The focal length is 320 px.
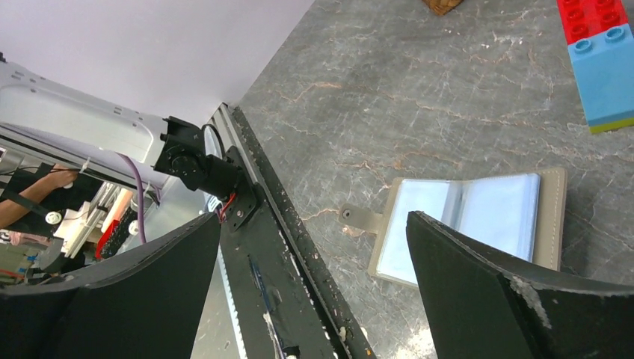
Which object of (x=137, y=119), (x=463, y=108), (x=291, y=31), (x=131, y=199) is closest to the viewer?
(x=463, y=108)

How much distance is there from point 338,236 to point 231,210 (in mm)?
238

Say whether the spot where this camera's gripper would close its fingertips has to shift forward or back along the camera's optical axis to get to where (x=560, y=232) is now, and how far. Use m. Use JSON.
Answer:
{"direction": "forward", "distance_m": 0.050}

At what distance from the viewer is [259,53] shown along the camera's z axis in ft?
2.506

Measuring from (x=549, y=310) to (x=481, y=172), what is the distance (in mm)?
249

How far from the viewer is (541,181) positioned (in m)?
0.221

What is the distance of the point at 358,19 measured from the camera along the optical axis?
527 millimetres

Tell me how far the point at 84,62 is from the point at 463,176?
0.734 m

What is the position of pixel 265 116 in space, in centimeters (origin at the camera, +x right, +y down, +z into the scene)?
(-9.4, -12.3, 61.5)

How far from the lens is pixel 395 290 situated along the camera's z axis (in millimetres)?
294

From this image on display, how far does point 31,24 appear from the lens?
584 millimetres

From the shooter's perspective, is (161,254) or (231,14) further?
(231,14)

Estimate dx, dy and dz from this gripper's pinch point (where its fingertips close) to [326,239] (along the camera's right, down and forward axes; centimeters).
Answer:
(1.4, 5.2, 22.9)

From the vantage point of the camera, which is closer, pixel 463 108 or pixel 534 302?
pixel 534 302

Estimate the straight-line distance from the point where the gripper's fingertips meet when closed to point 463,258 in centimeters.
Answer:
7.2

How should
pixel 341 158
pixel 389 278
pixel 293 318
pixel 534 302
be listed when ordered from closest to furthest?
pixel 534 302
pixel 389 278
pixel 293 318
pixel 341 158

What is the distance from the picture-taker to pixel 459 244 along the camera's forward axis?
100 mm

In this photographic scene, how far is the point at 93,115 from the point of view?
413mm

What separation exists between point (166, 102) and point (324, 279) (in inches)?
23.80

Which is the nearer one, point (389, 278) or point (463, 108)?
point (389, 278)

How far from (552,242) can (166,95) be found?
2.522 feet

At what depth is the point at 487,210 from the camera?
0.245 metres

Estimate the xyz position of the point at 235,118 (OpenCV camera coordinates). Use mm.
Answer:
(-177, -138, 717)

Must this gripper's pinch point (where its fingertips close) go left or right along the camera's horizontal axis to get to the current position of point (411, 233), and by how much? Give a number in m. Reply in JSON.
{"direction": "right", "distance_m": 0.044}

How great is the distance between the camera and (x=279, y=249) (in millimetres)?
428

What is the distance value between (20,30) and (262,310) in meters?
0.664

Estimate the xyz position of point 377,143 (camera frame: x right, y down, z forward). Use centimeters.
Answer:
(7.4, -4.4, 38.3)
